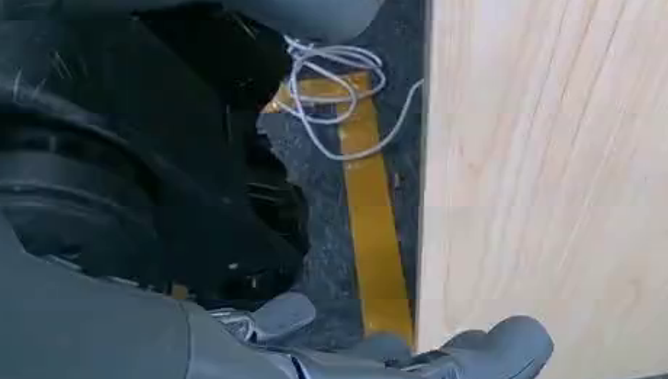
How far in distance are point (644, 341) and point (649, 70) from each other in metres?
0.40

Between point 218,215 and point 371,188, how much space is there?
0.49 metres

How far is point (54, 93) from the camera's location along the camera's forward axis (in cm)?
26.8

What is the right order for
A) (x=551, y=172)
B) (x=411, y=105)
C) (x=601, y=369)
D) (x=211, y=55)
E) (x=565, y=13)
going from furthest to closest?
(x=411, y=105) > (x=601, y=369) > (x=211, y=55) > (x=551, y=172) > (x=565, y=13)

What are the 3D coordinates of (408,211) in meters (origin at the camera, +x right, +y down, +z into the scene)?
(0.097, 0.027, 0.802)

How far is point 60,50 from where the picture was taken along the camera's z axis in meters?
0.28

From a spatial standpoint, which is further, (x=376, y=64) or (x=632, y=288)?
(x=376, y=64)

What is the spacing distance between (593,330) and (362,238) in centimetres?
31.4

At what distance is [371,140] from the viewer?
33.87 inches

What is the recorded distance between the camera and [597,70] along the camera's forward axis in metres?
0.27

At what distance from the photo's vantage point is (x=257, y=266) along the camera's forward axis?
403 millimetres

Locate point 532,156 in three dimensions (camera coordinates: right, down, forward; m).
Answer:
(0.103, -0.017, 0.318)

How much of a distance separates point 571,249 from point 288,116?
538 mm

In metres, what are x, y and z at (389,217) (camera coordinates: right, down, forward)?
(0.072, 0.034, 0.795)

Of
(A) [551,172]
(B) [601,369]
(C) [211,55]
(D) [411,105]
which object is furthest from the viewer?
(D) [411,105]

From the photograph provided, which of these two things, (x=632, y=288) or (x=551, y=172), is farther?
(x=632, y=288)

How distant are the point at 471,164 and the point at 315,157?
1.759ft

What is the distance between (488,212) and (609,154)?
0.07m

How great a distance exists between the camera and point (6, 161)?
9.76 inches

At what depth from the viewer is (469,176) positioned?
0.32 m

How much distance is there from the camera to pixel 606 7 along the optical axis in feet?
0.80

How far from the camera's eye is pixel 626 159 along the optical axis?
0.33 metres

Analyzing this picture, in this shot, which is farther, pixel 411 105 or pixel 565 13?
pixel 411 105
